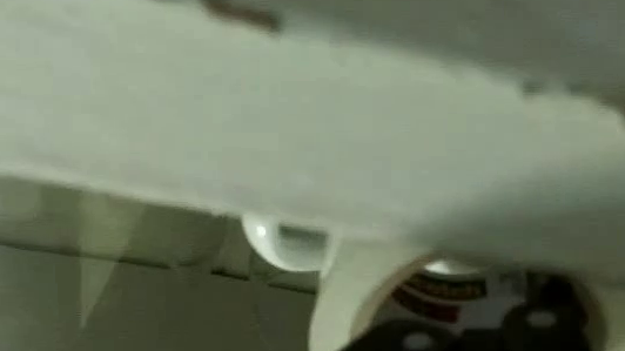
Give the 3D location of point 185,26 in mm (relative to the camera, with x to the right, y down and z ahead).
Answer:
(-10, -12, 70)

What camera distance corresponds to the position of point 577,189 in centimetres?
7.7

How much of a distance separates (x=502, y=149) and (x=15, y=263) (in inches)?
5.28

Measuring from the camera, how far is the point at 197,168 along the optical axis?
3.05 inches

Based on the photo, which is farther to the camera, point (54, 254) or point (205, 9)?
point (54, 254)

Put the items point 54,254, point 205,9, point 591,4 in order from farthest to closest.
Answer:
point 54,254 > point 591,4 > point 205,9

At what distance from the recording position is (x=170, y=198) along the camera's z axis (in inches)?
3.14

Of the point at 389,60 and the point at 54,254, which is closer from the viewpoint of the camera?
the point at 389,60

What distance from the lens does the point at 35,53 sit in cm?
7.2

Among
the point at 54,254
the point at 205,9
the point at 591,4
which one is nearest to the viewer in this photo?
the point at 205,9

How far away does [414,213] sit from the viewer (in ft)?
0.260

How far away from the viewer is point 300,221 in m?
0.081

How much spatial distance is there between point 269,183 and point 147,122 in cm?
1.2

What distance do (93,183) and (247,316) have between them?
0.378 meters

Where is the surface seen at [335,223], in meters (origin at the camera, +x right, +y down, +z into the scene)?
(0.002, 0.004, 0.080)

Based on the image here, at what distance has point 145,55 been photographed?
0.234 ft

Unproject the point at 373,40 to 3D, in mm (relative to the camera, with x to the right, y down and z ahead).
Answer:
(5, -11, 70)

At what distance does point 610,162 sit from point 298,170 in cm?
2.8

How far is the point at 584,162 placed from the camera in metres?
0.075

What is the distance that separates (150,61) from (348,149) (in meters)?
0.018

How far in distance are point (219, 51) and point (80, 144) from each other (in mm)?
15

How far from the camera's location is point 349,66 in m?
0.071
